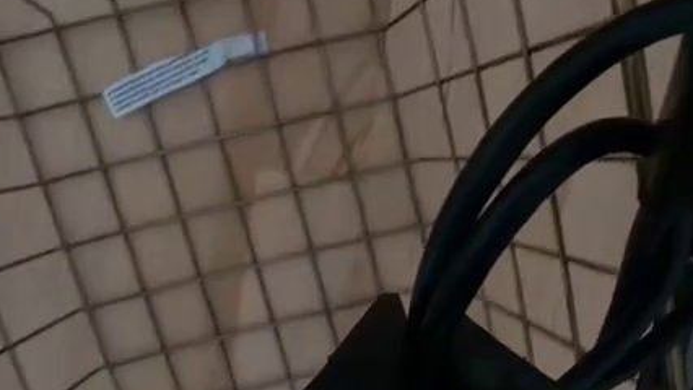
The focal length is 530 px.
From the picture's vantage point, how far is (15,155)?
22.9cm

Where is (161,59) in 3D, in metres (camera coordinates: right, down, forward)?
(-0.077, -0.056, 0.227)

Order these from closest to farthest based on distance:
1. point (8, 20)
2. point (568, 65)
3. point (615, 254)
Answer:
point (568, 65)
point (8, 20)
point (615, 254)

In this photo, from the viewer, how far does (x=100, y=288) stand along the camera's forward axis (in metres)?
0.24

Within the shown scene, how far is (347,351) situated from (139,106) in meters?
0.19

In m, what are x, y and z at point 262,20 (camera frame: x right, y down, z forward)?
(-0.035, -0.073, 0.227)

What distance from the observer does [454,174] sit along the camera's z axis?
9.35 inches

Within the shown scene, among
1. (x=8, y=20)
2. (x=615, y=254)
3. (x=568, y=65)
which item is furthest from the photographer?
(x=615, y=254)

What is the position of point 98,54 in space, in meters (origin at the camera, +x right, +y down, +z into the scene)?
(-0.102, -0.058, 0.226)

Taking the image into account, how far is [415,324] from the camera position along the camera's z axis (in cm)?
8.8

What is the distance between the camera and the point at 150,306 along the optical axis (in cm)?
23.9

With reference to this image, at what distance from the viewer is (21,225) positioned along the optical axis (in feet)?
0.76

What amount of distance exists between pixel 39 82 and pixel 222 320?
0.13 metres

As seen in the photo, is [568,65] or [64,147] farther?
[64,147]

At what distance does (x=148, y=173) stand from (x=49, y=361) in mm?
99

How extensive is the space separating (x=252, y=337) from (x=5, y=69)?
153mm

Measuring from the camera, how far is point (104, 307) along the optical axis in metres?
0.24

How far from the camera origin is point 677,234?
94mm

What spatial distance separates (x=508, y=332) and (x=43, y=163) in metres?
0.22

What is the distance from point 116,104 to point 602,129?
0.20 meters

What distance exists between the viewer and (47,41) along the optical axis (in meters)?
0.23

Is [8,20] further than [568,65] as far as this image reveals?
Yes
